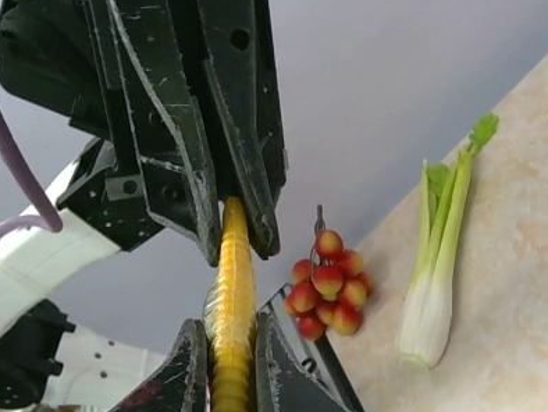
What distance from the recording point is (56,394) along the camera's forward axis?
1.530ft

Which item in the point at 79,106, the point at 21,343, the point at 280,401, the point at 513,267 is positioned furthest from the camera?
the point at 513,267

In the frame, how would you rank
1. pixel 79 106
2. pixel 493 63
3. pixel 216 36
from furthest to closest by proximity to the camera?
pixel 493 63 → pixel 79 106 → pixel 216 36

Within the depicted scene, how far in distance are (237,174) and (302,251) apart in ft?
2.30

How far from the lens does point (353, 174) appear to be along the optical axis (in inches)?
32.34

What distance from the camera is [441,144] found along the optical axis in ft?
2.73

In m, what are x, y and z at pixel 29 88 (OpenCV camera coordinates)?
(-0.135, -0.065, 0.301)

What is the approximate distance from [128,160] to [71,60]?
0.274 ft

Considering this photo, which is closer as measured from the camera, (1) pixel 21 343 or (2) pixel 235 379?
(2) pixel 235 379

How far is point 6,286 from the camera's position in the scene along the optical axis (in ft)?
1.26

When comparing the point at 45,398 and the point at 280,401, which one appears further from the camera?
the point at 45,398

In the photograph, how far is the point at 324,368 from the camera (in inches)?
27.78

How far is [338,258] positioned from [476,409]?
9.64 inches

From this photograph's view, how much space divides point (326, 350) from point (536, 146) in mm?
362

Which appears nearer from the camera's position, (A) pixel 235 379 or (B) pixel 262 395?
(B) pixel 262 395

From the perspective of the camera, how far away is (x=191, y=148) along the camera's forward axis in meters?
0.17

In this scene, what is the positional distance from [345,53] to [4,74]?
523 millimetres

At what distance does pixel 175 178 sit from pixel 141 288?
64.5cm

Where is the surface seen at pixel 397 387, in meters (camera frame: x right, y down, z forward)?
(0.139, 0.206, 0.606)

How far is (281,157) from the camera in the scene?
0.754 feet

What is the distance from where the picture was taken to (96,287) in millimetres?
807

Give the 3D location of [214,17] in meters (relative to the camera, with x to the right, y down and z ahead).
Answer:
(-0.021, -0.065, 0.194)

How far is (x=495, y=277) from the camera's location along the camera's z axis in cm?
59.9
